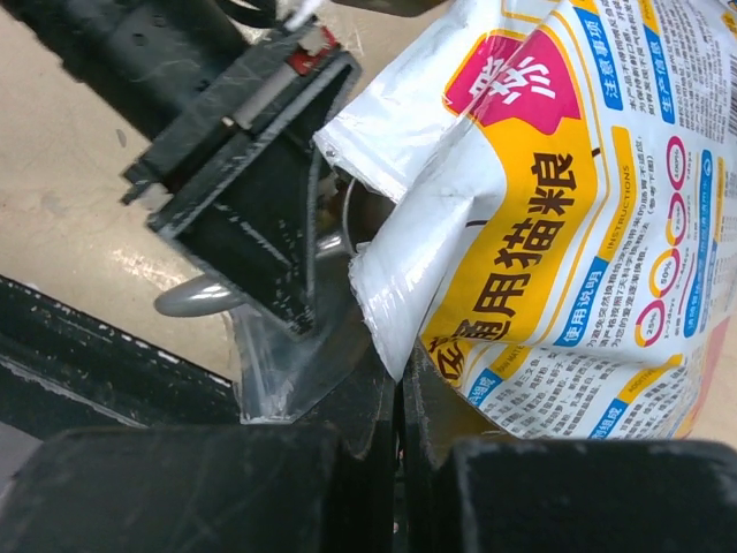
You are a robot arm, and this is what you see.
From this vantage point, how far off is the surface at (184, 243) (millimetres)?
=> 193
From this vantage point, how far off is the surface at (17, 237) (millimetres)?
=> 415
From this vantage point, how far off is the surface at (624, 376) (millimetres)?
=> 185
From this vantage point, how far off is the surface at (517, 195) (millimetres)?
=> 139
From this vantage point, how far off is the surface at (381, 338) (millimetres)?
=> 113
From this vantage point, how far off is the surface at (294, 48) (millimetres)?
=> 182
